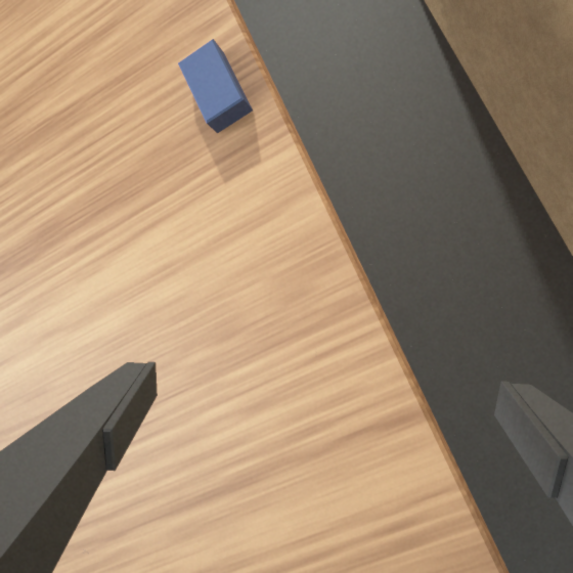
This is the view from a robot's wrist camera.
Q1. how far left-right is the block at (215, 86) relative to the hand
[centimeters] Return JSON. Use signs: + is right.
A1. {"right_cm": -5.7}

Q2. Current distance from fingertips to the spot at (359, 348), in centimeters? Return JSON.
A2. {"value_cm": 9.6}

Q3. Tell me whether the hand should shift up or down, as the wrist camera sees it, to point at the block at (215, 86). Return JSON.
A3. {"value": "up"}

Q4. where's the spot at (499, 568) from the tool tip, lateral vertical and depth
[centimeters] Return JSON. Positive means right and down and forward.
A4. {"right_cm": 8.3, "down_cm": 11.2, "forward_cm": 3.7}

